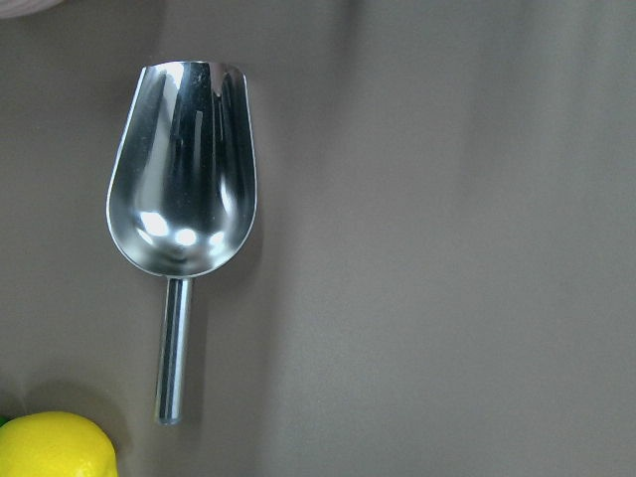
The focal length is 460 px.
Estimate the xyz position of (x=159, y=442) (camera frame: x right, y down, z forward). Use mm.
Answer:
(-126, 162, 362)

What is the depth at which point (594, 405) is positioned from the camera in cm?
33.2

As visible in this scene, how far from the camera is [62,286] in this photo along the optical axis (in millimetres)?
350

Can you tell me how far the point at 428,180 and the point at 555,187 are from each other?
0.085m

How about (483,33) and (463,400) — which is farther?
(463,400)

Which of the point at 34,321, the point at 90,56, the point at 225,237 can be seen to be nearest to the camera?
the point at 225,237

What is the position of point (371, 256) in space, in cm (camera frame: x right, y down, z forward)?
(3.7, 1.4, 33.0)

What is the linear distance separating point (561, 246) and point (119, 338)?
33.1 cm

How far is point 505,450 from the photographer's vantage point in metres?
0.342

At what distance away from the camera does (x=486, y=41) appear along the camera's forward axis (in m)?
0.305

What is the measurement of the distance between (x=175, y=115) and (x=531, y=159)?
241mm

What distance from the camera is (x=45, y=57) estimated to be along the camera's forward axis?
328 mm

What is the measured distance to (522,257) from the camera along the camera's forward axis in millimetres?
322

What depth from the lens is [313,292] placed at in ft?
1.104

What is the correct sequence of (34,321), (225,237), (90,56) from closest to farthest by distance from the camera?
(225,237) < (90,56) < (34,321)

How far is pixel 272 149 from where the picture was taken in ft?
1.065

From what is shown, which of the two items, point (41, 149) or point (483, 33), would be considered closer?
point (483, 33)

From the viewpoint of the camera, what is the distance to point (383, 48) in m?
0.310

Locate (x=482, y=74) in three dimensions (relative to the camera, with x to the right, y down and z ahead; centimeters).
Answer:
(10.9, -10.9, 30.8)

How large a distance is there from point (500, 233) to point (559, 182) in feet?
0.170

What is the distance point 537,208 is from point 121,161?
0.281 metres

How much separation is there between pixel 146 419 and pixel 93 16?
0.990ft

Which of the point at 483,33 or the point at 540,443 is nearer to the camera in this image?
the point at 483,33
